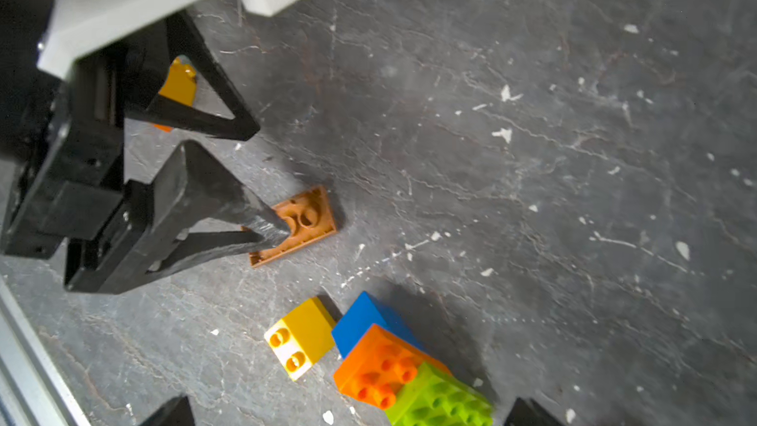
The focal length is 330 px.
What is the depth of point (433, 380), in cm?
15.8
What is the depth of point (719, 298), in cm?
17.6
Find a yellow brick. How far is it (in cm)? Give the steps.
Location: (303, 336)
Edges: (287, 314), (319, 359)
Apparent span = √((319 - 287)² + (359 - 314)²) = 55 px
True span ≈ 3.2 cm
Distance from the camera = focal length · true span / apparent span = 330 · 3.2 / 55 = 19.2 cm
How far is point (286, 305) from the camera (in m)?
0.231
